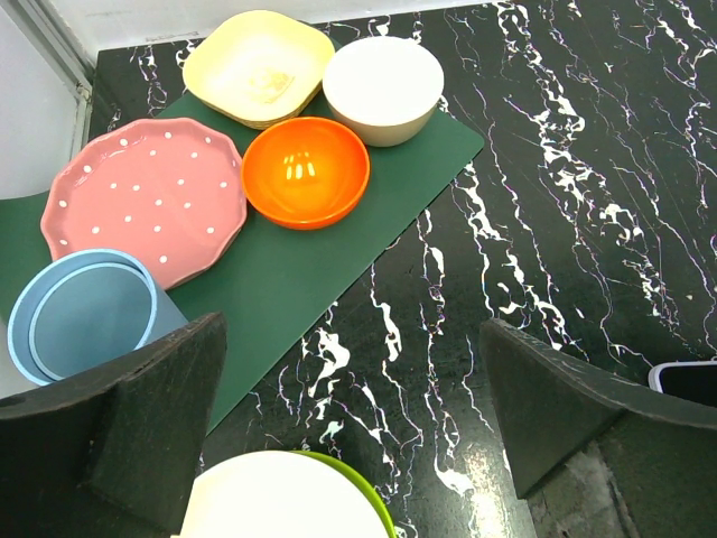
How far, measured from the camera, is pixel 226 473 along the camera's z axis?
0.269m

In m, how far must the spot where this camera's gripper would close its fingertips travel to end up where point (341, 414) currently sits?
0.228

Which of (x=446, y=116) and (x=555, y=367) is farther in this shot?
(x=446, y=116)

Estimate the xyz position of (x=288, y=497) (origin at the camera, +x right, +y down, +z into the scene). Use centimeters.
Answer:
(-4.4, 13.7, 26.6)

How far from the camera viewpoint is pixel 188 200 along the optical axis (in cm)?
42.5

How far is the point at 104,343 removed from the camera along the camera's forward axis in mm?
315

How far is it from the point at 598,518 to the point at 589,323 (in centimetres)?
34.0

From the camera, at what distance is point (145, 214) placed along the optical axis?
0.420 metres

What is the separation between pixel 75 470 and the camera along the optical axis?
2.74 inches

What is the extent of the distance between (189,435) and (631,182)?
1.549ft

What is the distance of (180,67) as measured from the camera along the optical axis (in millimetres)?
514

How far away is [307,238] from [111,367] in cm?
32.5

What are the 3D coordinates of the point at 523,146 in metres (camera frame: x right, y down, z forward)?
(0.172, -0.133, 0.458)

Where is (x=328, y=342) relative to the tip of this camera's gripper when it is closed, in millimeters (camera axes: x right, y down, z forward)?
(-25, 41, 230)

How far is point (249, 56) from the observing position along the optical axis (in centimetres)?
49.9

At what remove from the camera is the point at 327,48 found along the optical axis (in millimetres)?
471

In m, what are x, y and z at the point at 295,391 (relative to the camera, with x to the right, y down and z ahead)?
(-0.054, 0.099, 0.363)

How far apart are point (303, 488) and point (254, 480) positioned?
0.102ft

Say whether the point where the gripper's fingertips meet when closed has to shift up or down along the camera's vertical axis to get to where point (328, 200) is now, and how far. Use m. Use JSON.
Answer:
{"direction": "up", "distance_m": 0.086}

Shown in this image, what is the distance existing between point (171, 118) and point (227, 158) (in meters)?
0.078

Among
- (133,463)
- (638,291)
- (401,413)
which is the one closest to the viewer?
(133,463)

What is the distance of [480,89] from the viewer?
490 millimetres

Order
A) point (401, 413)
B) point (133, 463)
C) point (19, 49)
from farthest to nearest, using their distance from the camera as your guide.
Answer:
point (19, 49) → point (401, 413) → point (133, 463)

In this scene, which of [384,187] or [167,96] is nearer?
[384,187]

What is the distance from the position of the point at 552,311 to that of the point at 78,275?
0.369 meters

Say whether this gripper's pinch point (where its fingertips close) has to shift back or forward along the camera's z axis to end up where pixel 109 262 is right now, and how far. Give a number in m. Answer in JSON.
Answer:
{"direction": "forward", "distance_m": 0.128}
